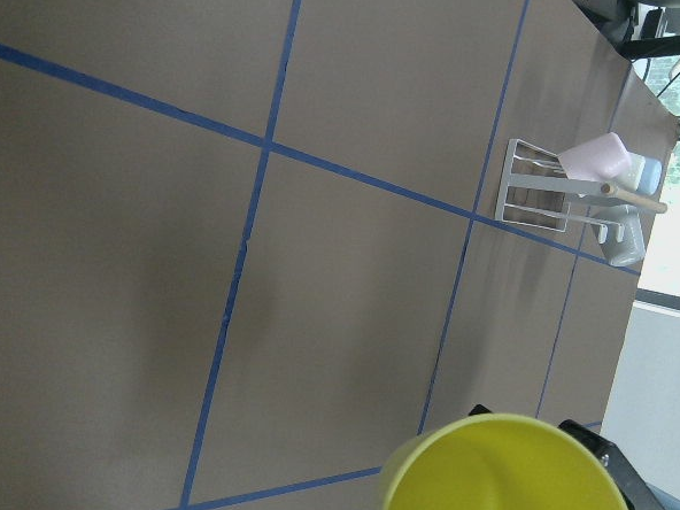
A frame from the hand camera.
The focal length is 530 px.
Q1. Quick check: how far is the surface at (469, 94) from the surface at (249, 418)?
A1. 52.6 centimeters.

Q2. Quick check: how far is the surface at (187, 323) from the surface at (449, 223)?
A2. 41.9 centimeters.

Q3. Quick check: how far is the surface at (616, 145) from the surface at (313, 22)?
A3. 47.2 centimeters.

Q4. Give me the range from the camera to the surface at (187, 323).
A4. 52.9 centimeters.

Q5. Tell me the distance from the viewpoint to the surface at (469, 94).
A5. 76.1 centimeters.

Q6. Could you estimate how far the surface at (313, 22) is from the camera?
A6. 56.3 centimeters.

